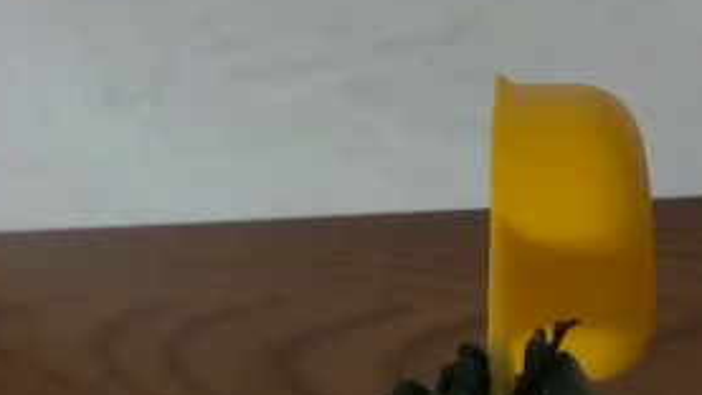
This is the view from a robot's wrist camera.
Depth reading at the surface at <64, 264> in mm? Depth: 771 millimeters.
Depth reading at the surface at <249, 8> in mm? Depth: 423 millimeters.
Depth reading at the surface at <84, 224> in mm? Depth: 780 millimeters.
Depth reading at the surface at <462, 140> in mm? Depth: 452 millimeters.
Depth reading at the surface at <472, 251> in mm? Depth: 491 millimeters.
